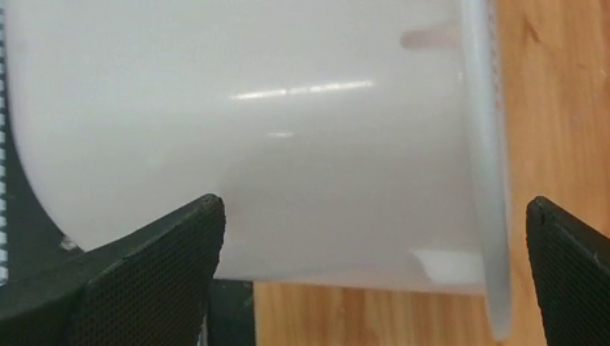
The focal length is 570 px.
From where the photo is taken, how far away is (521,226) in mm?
384

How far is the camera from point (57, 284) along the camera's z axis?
0.314 feet

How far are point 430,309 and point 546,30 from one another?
8.48 inches

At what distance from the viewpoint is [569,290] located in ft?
0.34

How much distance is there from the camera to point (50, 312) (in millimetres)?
84

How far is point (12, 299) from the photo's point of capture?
0.297 ft

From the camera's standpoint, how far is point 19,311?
8.2cm

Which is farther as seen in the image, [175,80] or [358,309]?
[358,309]

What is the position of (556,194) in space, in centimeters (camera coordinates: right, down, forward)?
(18.0, 1.6, 38.3)

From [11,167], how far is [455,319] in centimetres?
30.7

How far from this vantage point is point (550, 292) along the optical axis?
119mm

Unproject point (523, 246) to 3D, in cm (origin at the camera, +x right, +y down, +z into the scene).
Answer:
(15.5, 5.2, 38.4)

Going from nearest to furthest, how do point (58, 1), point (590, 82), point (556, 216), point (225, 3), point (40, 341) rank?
point (40, 341)
point (556, 216)
point (225, 3)
point (58, 1)
point (590, 82)

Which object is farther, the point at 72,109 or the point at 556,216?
the point at 72,109

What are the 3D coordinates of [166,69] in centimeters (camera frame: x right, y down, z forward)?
(-3.9, -3.0, 16.9)

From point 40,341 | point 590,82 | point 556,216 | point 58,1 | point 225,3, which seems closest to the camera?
point 40,341

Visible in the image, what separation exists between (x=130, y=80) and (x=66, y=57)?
0.02 m

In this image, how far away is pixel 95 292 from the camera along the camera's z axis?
0.10 m

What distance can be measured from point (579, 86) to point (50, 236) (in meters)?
0.37

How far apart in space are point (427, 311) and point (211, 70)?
277 millimetres

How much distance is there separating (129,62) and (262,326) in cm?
25.5

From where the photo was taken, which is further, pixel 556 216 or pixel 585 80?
pixel 585 80

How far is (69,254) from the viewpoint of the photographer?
0.39 m
